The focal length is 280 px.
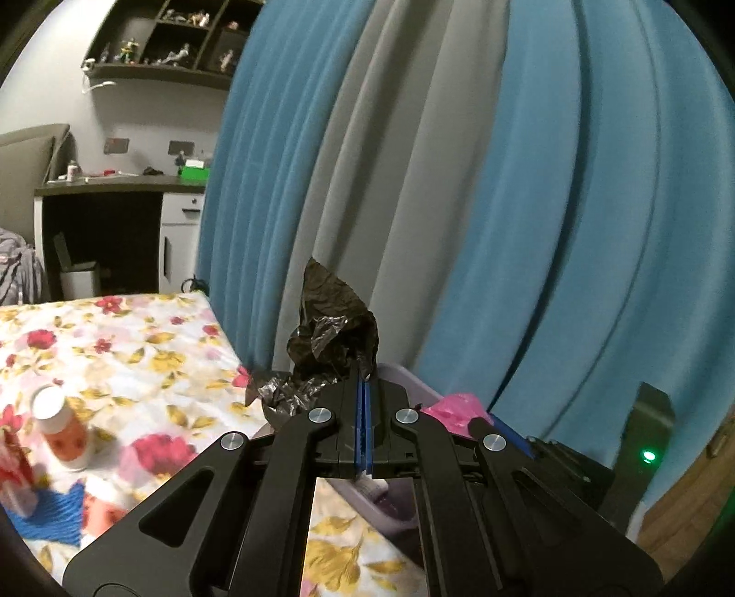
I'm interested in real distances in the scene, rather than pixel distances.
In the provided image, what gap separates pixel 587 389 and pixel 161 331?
2.212 feet

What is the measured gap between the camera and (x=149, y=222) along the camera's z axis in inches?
39.42

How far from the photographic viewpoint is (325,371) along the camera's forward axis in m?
0.124

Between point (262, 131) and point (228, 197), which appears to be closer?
point (262, 131)

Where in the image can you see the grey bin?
[404, 384]

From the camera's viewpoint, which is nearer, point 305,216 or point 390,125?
point 390,125

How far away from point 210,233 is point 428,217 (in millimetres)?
996

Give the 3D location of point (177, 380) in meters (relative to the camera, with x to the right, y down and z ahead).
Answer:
(-0.271, 0.127, 0.325)

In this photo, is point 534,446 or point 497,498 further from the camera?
point 534,446

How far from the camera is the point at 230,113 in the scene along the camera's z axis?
2.933 feet

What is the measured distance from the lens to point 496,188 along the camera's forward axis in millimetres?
353

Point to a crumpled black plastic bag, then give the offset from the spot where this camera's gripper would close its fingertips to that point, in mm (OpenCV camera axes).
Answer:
[333,331], offset (-13, -18, -10)

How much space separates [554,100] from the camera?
0.791 feet

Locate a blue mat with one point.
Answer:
(44,515)

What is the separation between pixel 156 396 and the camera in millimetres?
282

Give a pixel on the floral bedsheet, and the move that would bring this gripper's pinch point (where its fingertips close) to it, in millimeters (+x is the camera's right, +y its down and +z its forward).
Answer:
(138, 363), offset (-345, 74, 184)

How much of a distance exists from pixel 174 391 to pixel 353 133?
0.469 m

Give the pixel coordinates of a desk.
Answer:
(115, 193)

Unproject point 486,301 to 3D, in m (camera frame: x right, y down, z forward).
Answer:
(0.173, 0.012, 0.368)

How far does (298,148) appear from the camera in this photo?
18.87 inches

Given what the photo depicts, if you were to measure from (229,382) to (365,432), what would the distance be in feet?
1.184

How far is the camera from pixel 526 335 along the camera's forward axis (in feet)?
1.110
